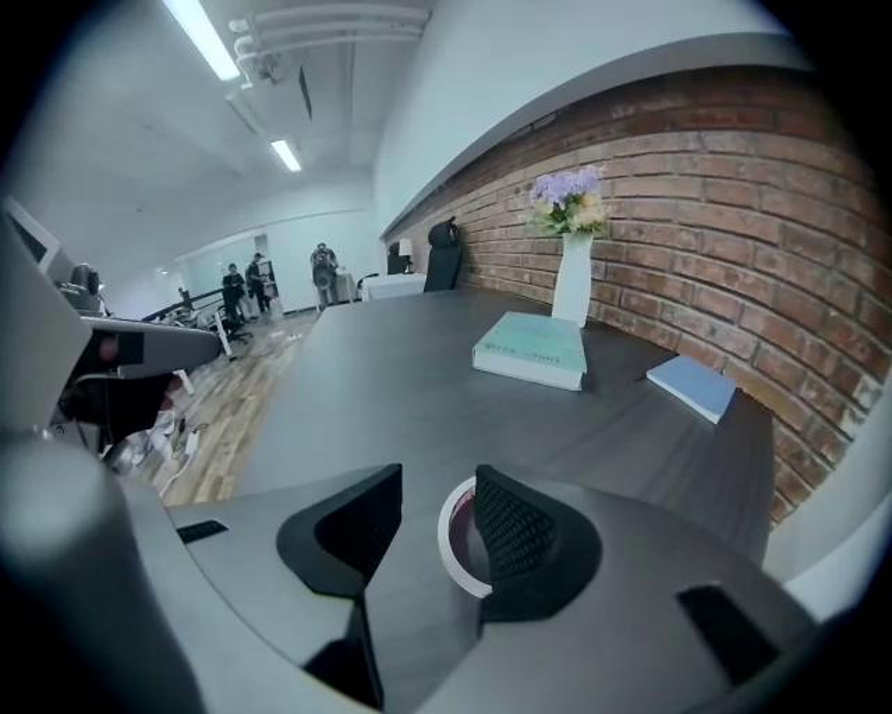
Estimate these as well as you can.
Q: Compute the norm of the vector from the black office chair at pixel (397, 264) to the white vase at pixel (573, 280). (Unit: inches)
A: 88.8
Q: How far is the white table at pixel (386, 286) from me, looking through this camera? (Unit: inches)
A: 59.2
